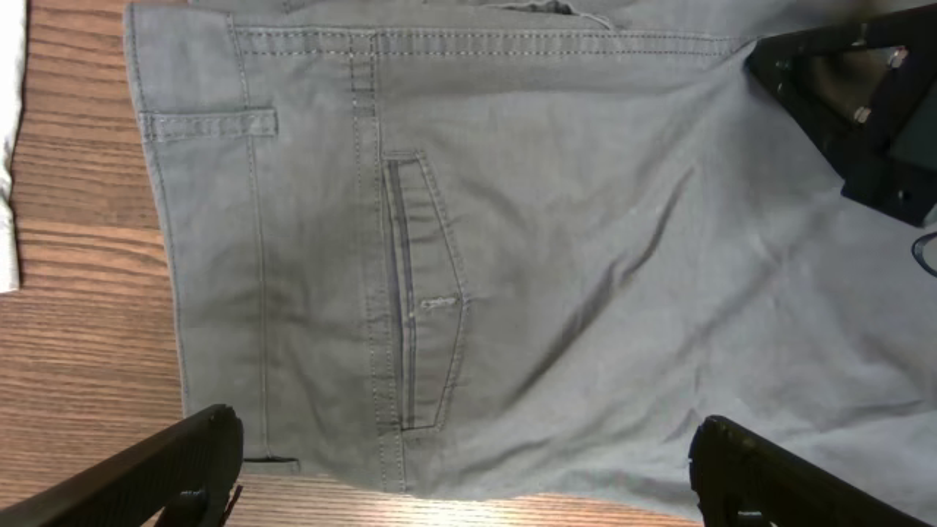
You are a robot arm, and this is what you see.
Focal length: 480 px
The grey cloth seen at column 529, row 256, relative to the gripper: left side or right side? Pretty sure it's right.
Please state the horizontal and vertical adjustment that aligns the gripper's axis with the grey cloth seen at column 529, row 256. Shift 3.1 centimeters to the right and 3.3 centimeters down.
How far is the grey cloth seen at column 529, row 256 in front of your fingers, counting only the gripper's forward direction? I'd say 15.4 centimeters.
